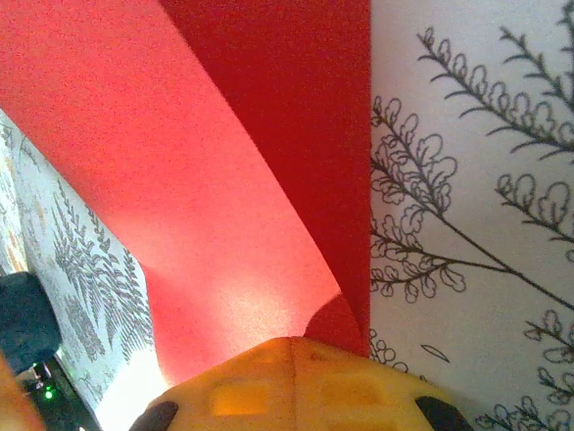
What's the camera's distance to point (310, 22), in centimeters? I'd say 6.0 centimeters.
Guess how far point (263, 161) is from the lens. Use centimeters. 8.1 centimeters, roughly.
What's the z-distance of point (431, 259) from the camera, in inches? 2.4 inches or so.
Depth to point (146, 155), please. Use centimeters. I'd estimate 11.3 centimeters.
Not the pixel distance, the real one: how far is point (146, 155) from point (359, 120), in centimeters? Estimated: 7.5 centimeters.
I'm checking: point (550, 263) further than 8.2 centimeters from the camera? No.
